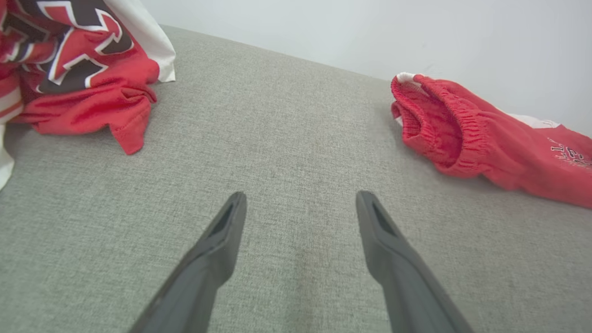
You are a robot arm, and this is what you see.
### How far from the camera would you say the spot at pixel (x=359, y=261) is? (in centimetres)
16.1 cm

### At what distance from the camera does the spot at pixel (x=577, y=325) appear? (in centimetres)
16.1 cm

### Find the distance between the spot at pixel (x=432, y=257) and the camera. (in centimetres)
17.3 cm

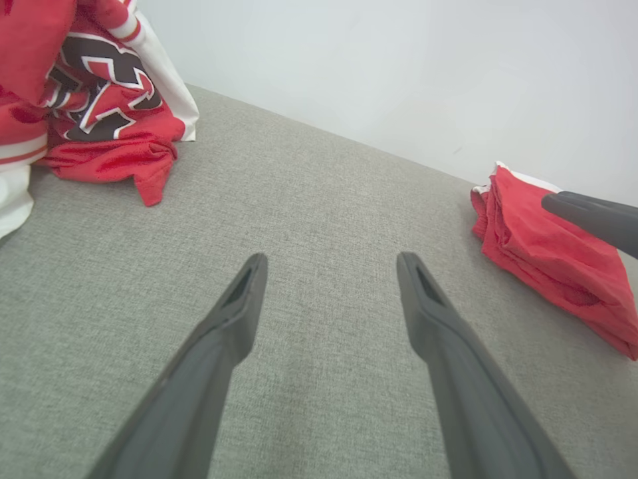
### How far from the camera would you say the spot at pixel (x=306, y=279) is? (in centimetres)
21.6 cm

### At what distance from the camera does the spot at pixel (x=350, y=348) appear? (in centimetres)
18.9 cm

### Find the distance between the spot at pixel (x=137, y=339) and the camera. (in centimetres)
16.3 cm

